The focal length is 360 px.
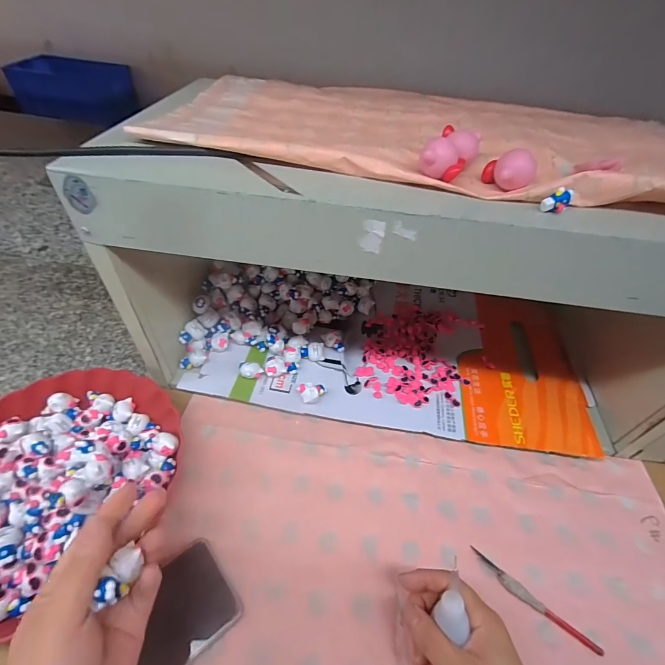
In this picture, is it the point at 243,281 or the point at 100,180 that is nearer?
the point at 100,180

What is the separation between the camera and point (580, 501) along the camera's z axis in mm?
393

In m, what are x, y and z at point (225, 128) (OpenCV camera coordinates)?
(-0.097, -0.186, 0.325)

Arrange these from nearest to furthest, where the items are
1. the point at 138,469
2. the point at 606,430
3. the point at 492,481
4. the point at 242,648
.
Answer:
the point at 242,648
the point at 138,469
the point at 492,481
the point at 606,430

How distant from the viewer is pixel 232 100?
377mm

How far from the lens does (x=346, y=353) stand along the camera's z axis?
20.11 inches

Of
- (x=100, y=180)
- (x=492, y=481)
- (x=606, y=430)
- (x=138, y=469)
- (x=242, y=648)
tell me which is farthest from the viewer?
(x=606, y=430)

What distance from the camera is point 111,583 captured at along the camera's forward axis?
221 mm

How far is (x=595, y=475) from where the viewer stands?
412mm

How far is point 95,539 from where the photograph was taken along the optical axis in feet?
0.728

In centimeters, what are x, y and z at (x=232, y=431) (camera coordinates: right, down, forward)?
(-11.5, 11.5, 41.4)

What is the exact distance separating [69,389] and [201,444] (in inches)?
6.87

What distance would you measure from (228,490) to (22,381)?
32.5cm

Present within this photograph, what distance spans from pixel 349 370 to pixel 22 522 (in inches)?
14.32

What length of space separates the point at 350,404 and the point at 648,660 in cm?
34.2

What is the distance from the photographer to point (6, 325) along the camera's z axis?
1.715 ft

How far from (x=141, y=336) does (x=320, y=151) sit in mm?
267

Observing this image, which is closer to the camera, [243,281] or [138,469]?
[138,469]

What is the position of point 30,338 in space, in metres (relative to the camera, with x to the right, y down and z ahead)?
(-0.432, 0.008, 0.510)

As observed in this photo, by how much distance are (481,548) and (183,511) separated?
301mm

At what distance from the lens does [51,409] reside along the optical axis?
0.408 metres

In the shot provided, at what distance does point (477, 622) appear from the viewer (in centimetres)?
26.5

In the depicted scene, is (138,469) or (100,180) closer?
(100,180)
